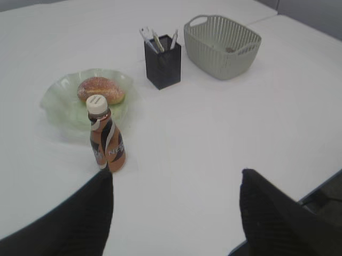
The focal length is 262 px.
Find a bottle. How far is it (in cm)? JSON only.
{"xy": [107, 139], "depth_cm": 46.0}
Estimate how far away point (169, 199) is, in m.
0.478
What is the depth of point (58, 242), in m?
0.067
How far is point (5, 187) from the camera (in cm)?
49.8
